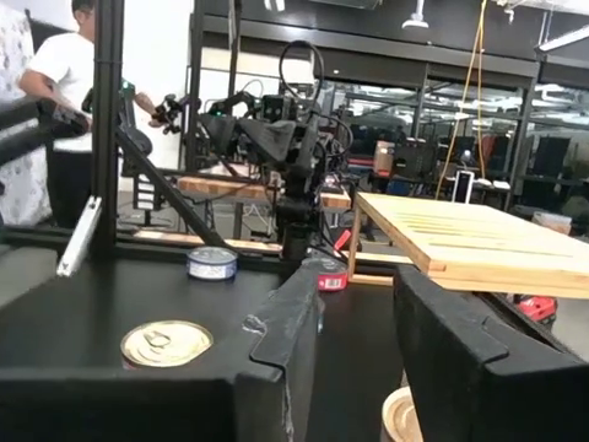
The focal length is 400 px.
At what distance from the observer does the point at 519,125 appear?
14.042 feet

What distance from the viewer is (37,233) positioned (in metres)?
0.804

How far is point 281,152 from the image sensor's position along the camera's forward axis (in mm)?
548

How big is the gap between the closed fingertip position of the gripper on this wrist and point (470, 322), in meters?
0.040

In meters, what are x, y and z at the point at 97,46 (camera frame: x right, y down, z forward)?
(-0.332, -0.297, 0.694)

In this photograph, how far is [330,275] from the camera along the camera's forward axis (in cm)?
69.2

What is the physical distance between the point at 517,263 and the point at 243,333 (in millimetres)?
351

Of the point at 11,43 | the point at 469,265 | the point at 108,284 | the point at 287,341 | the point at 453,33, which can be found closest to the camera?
the point at 287,341

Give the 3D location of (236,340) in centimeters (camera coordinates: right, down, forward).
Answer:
(-0.9, 2.0, 6.6)

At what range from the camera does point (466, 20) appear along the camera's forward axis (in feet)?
13.370

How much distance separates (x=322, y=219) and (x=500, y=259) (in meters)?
0.436

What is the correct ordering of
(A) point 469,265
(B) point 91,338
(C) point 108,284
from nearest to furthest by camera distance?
(A) point 469,265 < (B) point 91,338 < (C) point 108,284

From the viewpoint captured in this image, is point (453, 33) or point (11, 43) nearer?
point (11, 43)

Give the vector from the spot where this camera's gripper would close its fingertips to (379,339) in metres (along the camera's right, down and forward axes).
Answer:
(0.097, 0.143, 0.425)

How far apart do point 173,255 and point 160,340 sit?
387mm

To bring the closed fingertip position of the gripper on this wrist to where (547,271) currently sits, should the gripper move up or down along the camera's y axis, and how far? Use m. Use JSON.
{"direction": "down", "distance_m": 0.028}

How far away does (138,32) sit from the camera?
348.3 cm

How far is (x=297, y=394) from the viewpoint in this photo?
0.069 meters

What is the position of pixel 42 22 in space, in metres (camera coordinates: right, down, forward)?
(-2.017, -1.593, 3.324)

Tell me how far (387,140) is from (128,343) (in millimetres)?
4229

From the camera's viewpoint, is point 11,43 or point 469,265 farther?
point 11,43

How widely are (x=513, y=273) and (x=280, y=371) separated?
0.345m

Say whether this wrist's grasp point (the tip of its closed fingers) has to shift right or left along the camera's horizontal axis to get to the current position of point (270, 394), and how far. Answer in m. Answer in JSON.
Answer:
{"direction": "left", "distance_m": 0.023}

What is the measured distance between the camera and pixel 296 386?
0.069 metres

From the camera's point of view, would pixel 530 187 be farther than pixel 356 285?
Yes

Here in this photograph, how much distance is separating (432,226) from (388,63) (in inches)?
164.32

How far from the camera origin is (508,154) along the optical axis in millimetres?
4352
